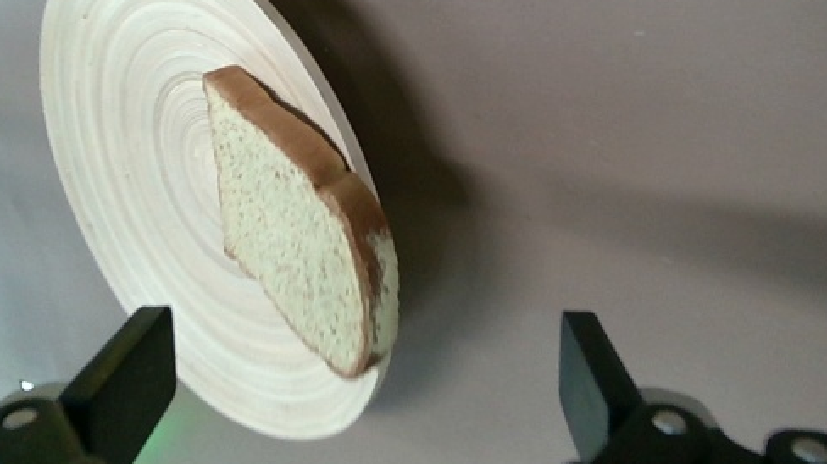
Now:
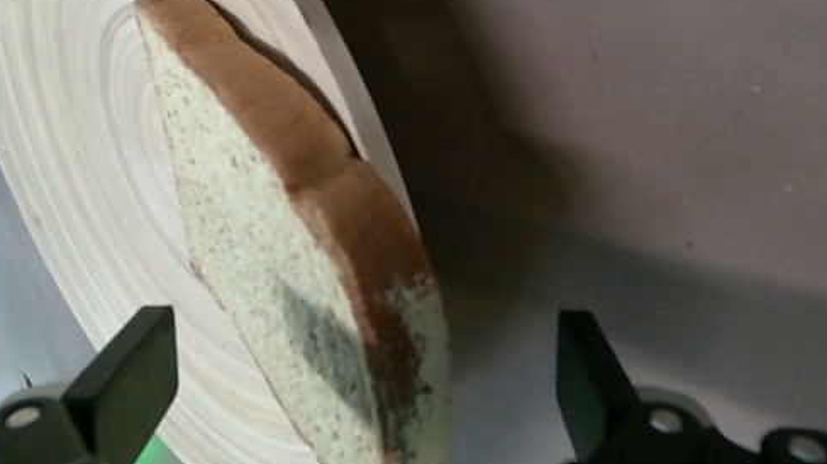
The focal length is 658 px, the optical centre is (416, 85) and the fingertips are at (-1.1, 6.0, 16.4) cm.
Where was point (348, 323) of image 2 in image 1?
[346, 254]
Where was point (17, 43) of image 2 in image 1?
[88, 94]
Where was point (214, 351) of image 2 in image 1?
[232, 317]
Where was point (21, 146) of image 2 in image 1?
[81, 169]
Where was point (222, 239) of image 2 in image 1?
[259, 225]
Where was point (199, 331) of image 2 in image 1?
[219, 303]
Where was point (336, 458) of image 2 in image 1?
[333, 347]
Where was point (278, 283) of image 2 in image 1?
[302, 243]
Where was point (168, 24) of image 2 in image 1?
[230, 92]
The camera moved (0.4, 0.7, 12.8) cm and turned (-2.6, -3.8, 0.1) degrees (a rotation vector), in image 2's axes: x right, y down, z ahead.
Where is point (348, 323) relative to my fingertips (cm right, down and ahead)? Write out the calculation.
Same point in image 1: (346, 254)
Lens distortion: small
Corrected for the turn = (346, 254) rotated by (2.6, 3.8, -0.1) degrees = (391, 222)
Parallax in y = 222 − 323 = -101 px
Pixels from centre = 222 − 85 = 137 px
Depth = (focal length × move down − pixels from centre × move ahead) / parallax = (658 × 0.7 − 137 × 12.8) / (-101) = (460.6 − 1753.6) / (-101) = -1293 / (-101) = 12.8 cm
Right of the camera = (x − centre x) × depth / focal length = (348 − 416) × 12.8 / 658 = -1.3 cm
Down from the camera = (y − centre y) × depth / focal length = (323 − 85) × 12.8 / 658 = 4.6 cm
From the fingertips = (right, down, depth) − fingertips = (-1.3, 4.6, 12.8) − (-1.1, 6.0, 16.4) = (-0.2, -1.4, -3.6) cm
Is that point where the fingertips would close? maybe
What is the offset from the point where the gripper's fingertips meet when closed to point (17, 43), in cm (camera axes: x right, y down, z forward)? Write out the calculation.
Same point in image 1: (88, 94)
Lens distortion: small
Corrected for the turn = (88, 94) rotated by (2.6, 3.8, -0.1) degrees = (141, 65)
Parallax in x = 141 − 17 = 124 px
Pixels from centre = 141 − 416 = -275 px
Depth = (focal length × move right − pixels from centre × move ahead) / parallax = (658 × 0.4 − (-275) × 12.8) / 124 = (263.2 − (-3520)) / 124 = 3783.2 / 124 = 30.5 cm
Right of the camera ≈ -18.7 cm
Down from the camera ≈ -2.0 cm
From the fingertips = (right, down, depth) − fingertips = (-18.7, -2.0, 30.5) − (-1.1, 6.0, 16.4) = (-17.6, -8.0, 14.1) cm
Is that point where the fingertips would close? no
